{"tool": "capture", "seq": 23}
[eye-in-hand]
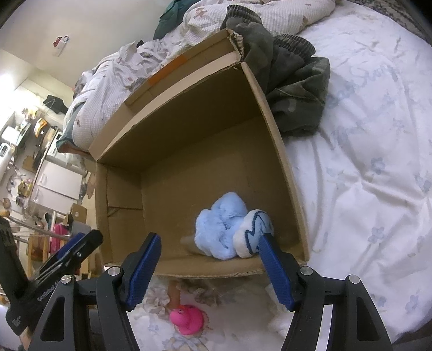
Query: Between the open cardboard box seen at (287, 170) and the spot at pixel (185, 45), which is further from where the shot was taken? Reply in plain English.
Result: The spot at pixel (185, 45) sits farther back.
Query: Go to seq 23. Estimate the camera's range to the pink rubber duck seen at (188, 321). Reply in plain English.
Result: 172 millimetres or so.
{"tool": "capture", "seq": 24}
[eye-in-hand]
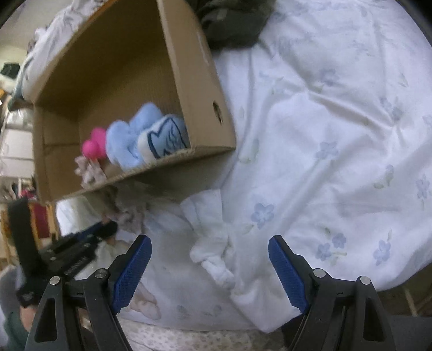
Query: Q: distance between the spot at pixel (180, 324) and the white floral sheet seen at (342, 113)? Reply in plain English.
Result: About 312 millimetres.
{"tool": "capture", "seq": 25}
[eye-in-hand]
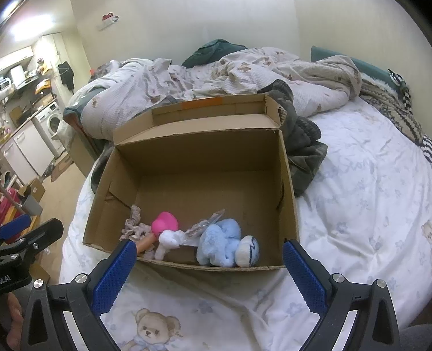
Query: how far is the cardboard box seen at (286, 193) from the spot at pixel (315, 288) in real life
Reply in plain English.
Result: 156 millimetres or so.
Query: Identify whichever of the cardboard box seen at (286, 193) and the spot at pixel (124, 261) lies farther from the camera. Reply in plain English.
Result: The cardboard box seen at (286, 193) is deeper.
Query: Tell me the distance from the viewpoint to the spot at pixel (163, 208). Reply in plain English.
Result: Its depth is about 312 millimetres.
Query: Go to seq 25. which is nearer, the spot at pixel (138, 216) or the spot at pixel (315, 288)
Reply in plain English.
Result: That would be the spot at pixel (315, 288).
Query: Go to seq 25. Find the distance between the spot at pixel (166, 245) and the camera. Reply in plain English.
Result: That's 228 millimetres.
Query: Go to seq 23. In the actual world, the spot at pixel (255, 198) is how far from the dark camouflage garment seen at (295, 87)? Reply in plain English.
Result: Approximately 152 millimetres.
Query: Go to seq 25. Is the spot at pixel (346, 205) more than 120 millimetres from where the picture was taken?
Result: Yes.
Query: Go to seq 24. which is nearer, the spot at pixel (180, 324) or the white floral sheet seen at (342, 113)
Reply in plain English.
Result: Looks like the white floral sheet seen at (342, 113).
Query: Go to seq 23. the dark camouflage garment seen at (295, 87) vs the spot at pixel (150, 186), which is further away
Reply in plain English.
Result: The spot at pixel (150, 186) is farther.
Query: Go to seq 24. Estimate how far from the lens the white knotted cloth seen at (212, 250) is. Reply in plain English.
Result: 130 millimetres from the camera.
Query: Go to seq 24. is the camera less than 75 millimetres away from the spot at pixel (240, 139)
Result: No.
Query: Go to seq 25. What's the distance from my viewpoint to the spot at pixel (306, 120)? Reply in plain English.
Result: 320 millimetres, roughly.
